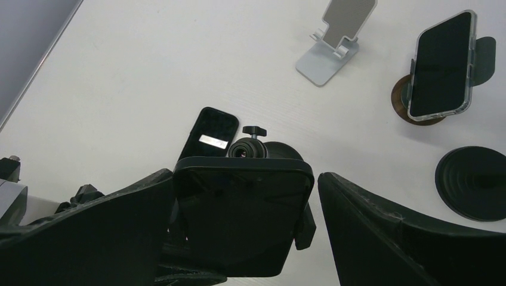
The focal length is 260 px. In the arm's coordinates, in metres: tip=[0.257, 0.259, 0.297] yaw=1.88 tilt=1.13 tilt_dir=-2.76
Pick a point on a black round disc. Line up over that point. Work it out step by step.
Black round disc: at (471, 167)
Going straight down, the gripper lands at: (246, 173)
Gap right in the image ~ 0.300 m
Gap up in the image ~ 0.041 m
Image right, in the arm's axes = (cos(yaw), sin(yaw)) = (cos(1.88), sin(1.88)) = (-0.304, 0.953)
Image up, in the arm's axes = (-sin(yaw), cos(yaw)) = (-0.953, -0.304)
Move = gap right * image right + gap up * image up = 0.300 * (-0.304, 0.953) + 0.041 * (-0.953, -0.304) = (-0.130, 0.273) m
Goal = tip + move = (0.257, 0.259) + (-0.130, 0.273) = (0.127, 0.532) m
Length of the move = sqrt((-0.130)**2 + 0.273**2) = 0.302 m
Already lined up (within 0.02 m)? 0.302 >= 0.02, so no
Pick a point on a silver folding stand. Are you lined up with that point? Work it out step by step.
Silver folding stand: at (334, 49)
Going straight down, the gripper lands at: (246, 173)
Gap right in the image ~ 0.106 m
Gap up in the image ~ 0.237 m
Image right, in the arm's axes = (cos(yaw), sin(yaw)) = (cos(1.88), sin(1.88)) = (-0.304, 0.953)
Image up, in the arm's axes = (-sin(yaw), cos(yaw)) = (-0.953, -0.304)
Move = gap right * image right + gap up * image up = 0.106 * (-0.304, 0.953) + 0.237 * (-0.953, -0.304) = (-0.258, 0.029) m
Goal = tip + move = (0.257, 0.259) + (-0.258, 0.029) = (-0.001, 0.288) m
Length of the move = sqrt((-0.258)**2 + 0.029**2) = 0.260 m
Lined up (within 0.02 m)? 0.260 >= 0.02, so no
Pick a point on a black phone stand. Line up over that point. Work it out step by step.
Black phone stand: at (484, 65)
Going straight down, the gripper lands at: (246, 173)
Gap right in the image ~ 0.265 m
Gap up in the image ~ 0.150 m
Image right, in the arm's axes = (cos(yaw), sin(yaw)) = (cos(1.88), sin(1.88)) = (-0.304, 0.953)
Image up, in the arm's axes = (-sin(yaw), cos(yaw)) = (-0.953, -0.304)
Move = gap right * image right + gap up * image up = 0.265 * (-0.304, 0.953) + 0.150 * (-0.953, -0.304) = (-0.224, 0.207) m
Goal = tip + move = (0.257, 0.259) + (-0.224, 0.207) = (0.033, 0.466) m
Length of the move = sqrt((-0.224)**2 + 0.207**2) = 0.305 m
Already lined up (within 0.02 m)? 0.305 >= 0.02, so no
